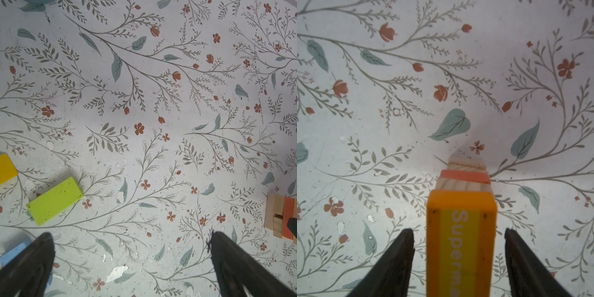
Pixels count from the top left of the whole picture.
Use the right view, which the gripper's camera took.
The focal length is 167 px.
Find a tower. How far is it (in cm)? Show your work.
Position in the image: (461, 205)
Endpoints: (426, 224), (496, 224)
Size in the image = 496 - 426 = 70 px
Physical size ≈ 2.8 cm
Depth = focal length × physical size / size in the image = 167 × 2.8 / 70 = 6.7 cm
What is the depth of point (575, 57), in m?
0.12
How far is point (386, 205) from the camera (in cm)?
14.4
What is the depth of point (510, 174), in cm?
14.0
